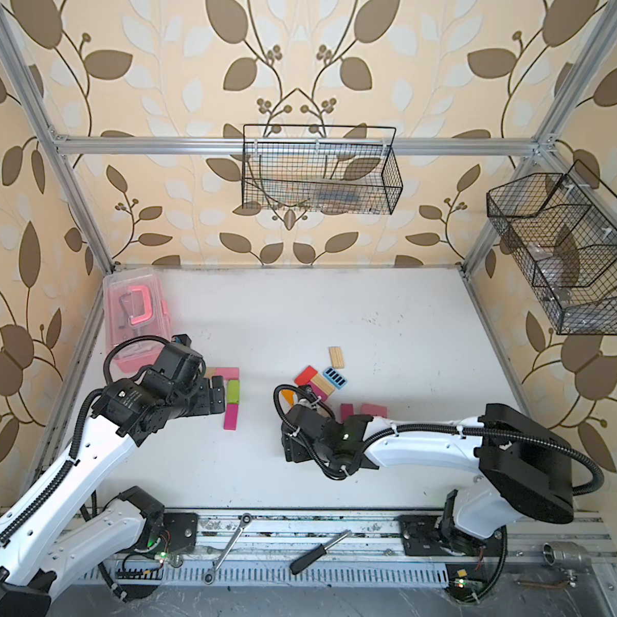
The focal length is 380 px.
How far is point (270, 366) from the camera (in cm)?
100.4
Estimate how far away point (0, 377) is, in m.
0.756
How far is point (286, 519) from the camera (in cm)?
77.8
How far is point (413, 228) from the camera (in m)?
1.138
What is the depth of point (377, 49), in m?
0.787
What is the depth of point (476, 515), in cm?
58.1
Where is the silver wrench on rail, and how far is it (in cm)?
(247, 520), 77.3 cm
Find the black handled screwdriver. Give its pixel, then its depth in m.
(321, 551), 0.726 m
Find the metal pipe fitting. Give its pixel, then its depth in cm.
(567, 554), 69.4 cm
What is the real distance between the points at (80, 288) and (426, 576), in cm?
105.9
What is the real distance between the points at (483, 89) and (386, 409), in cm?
76.4
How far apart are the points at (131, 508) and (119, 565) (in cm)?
18.6
